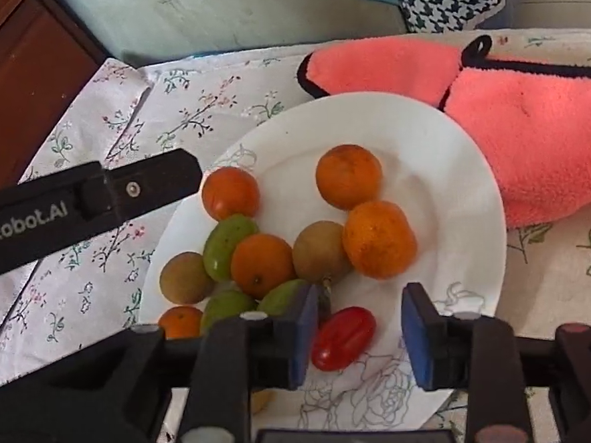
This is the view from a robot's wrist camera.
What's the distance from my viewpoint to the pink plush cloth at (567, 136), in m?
about 0.189 meters
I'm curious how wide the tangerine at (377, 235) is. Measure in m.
about 0.029 meters
